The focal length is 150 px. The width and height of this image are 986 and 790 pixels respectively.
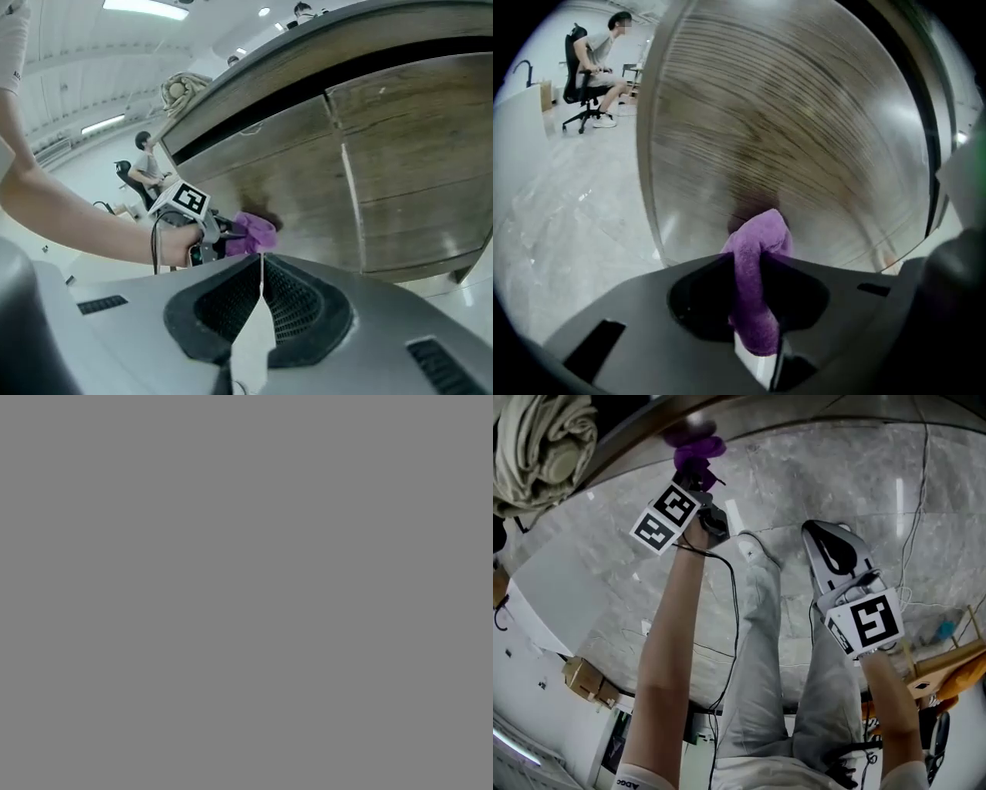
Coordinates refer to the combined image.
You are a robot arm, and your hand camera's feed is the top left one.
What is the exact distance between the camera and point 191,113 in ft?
0.869

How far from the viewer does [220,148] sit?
0.290m

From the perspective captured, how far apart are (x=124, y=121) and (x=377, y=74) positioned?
5.753 metres

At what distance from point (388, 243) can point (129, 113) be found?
5521 millimetres

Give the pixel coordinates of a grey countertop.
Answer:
[363, 6]

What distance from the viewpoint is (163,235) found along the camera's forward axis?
0.224m

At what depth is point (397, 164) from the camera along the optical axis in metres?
0.162

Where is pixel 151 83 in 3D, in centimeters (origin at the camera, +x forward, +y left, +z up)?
(290.4, 249.6, 276.4)

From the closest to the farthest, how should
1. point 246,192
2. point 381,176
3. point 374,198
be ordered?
point 381,176
point 374,198
point 246,192

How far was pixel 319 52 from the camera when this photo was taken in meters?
0.126

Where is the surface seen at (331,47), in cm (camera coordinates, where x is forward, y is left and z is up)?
(11.6, -10.0, 18.2)

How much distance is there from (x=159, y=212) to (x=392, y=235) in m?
0.444

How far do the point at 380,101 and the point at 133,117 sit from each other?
5810 millimetres

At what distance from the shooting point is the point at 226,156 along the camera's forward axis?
11.57 inches

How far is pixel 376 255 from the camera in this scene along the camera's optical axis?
0.909 feet

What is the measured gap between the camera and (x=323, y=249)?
334mm

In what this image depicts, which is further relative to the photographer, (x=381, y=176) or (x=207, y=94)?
(x=207, y=94)

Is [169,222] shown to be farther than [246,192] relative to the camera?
No
